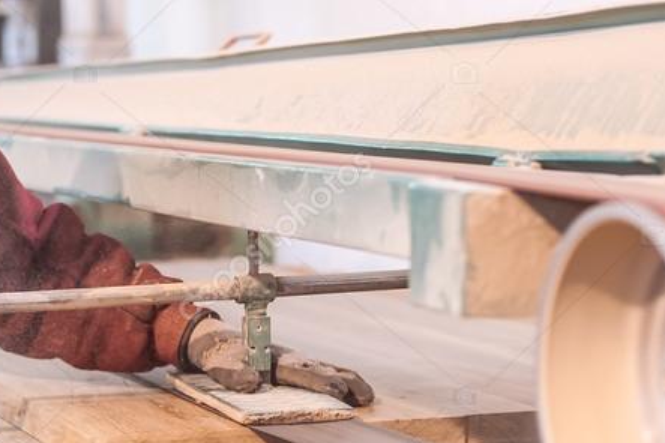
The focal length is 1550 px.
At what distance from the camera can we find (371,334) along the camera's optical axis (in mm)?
2744

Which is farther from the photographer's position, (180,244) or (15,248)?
(180,244)

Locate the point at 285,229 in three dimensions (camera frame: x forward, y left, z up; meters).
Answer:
(1.77, 0.05, -0.01)

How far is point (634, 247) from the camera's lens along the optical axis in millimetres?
1338

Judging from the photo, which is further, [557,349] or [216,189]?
[216,189]

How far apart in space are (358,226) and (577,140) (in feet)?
0.79

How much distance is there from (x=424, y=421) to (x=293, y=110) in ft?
1.91

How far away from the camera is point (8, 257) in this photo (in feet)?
7.40

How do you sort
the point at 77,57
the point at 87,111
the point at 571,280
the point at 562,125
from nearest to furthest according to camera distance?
the point at 571,280
the point at 562,125
the point at 87,111
the point at 77,57

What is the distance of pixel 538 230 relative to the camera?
141 cm

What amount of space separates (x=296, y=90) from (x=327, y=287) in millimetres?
350

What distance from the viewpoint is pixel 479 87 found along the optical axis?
1881 mm

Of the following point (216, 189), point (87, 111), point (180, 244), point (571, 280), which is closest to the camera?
point (571, 280)

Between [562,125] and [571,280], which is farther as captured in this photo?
[562,125]

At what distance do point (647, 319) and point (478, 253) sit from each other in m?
0.16

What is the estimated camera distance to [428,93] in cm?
198

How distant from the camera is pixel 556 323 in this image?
134 cm

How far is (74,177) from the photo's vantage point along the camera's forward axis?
260 centimetres

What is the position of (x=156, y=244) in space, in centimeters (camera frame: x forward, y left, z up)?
(414, 47, -6)

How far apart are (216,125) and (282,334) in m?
0.44

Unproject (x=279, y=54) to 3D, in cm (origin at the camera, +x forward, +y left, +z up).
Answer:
(258, 9, 27)

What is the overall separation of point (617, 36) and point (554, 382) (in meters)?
0.50

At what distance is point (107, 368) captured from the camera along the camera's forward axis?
89.9 inches
